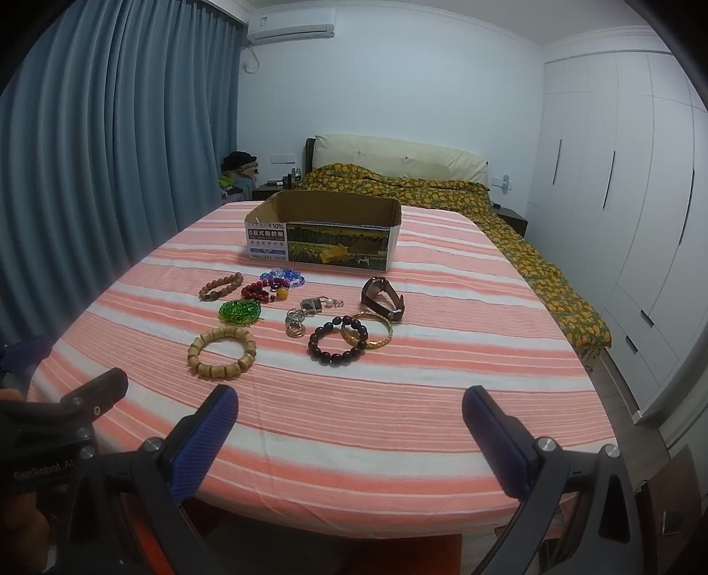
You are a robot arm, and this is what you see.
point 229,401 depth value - 101 mm
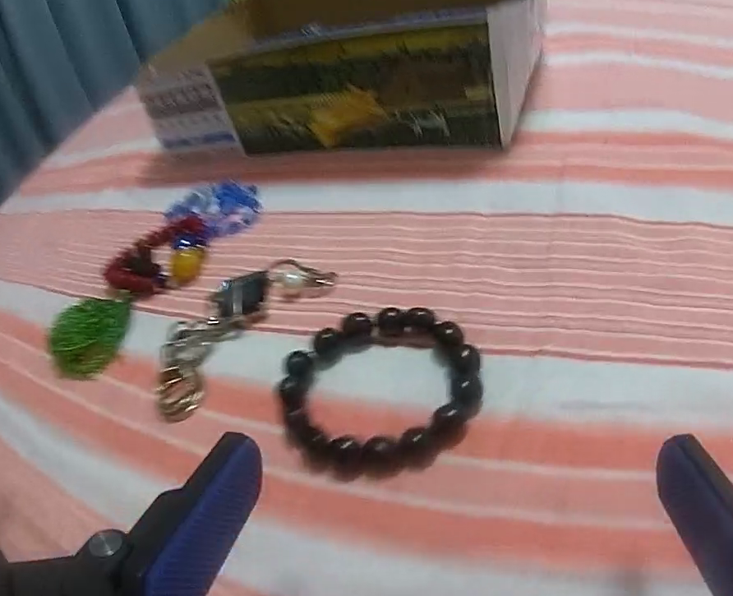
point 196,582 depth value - 80 mm
